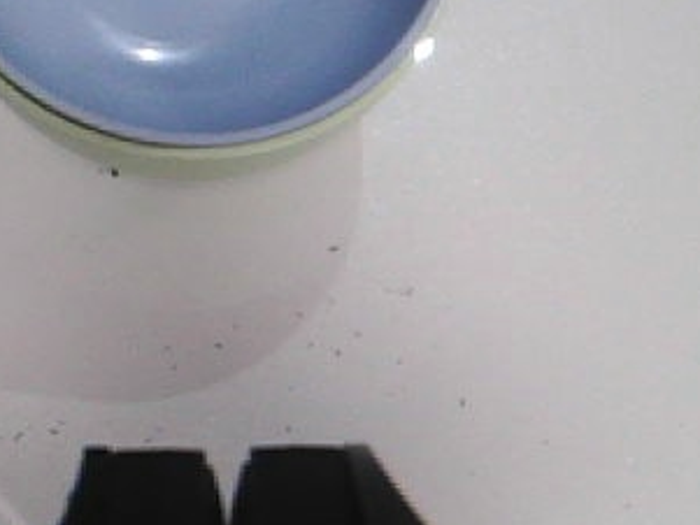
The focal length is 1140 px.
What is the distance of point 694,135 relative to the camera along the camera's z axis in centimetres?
35.2

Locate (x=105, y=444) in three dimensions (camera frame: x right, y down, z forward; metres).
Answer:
(-0.062, 0.047, 0.290)

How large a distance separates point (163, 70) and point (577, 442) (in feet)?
0.488

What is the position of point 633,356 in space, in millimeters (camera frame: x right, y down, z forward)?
(76, 25, 325)

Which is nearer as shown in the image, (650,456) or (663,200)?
(650,456)

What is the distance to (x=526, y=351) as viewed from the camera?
320 millimetres

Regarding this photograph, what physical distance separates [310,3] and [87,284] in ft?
0.325

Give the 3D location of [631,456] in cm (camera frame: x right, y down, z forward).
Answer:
(7.3, 5.1, 31.5)

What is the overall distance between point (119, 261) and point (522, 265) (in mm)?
112

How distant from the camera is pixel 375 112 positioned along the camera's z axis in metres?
0.337

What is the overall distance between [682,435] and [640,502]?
22 mm

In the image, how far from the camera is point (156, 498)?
99 mm

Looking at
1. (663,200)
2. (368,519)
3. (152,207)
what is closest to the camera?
(368,519)

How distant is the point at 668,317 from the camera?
33.0 centimetres

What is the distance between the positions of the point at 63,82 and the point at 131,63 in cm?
2.5

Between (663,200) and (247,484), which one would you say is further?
(663,200)

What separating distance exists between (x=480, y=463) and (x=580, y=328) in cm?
4.8

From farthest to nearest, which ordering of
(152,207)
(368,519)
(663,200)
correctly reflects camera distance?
(663,200) > (152,207) > (368,519)

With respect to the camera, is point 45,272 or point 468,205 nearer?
point 45,272

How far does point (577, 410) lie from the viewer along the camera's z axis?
31.7cm

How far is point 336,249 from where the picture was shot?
12.64 inches

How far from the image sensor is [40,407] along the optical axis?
0.956ft

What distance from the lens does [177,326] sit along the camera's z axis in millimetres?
305
